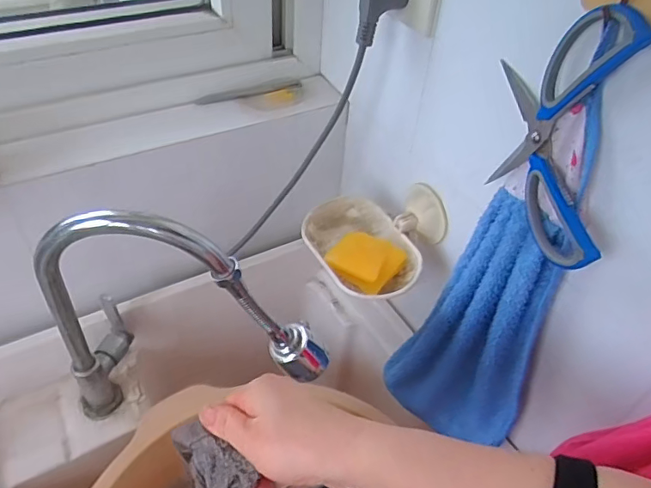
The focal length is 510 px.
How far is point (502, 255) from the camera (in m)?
0.432
